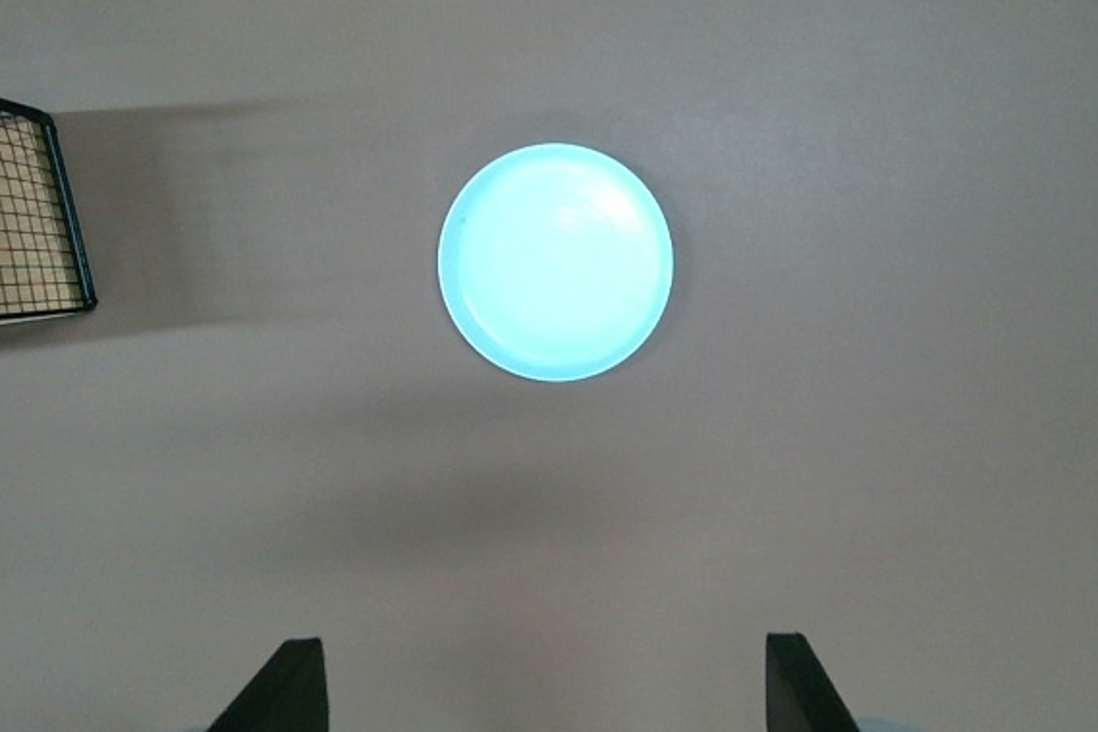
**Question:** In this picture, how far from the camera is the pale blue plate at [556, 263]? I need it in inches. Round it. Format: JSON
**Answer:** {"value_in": 24}

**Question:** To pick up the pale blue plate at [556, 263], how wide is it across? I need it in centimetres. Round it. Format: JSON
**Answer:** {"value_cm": 19}

